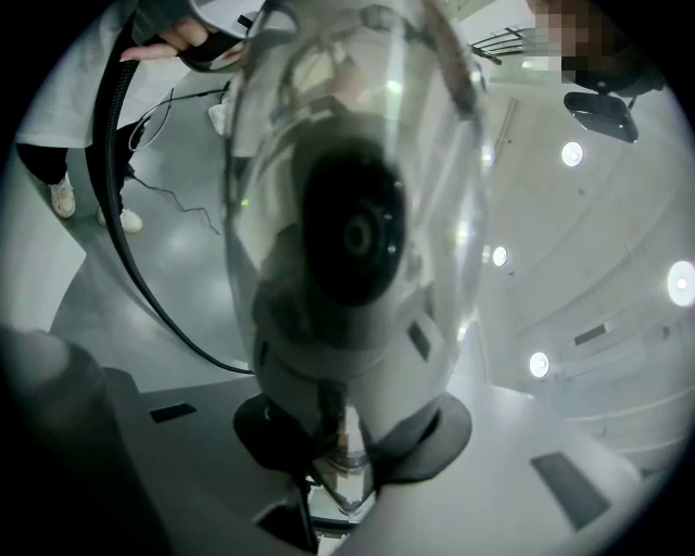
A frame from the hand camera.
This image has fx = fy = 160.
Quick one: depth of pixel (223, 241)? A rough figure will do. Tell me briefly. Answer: Looks like 1.2 m.
